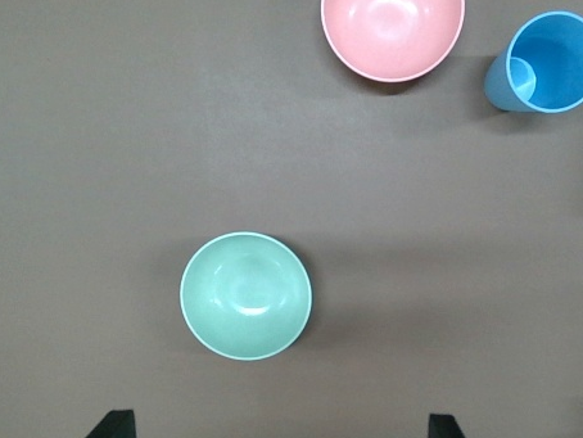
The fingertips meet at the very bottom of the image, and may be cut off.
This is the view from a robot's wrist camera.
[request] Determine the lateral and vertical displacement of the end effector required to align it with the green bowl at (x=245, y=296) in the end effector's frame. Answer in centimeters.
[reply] Left: 6.8 centimeters and down: 4.5 centimeters
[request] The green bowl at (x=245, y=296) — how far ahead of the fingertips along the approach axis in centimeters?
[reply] 39.3 centimeters
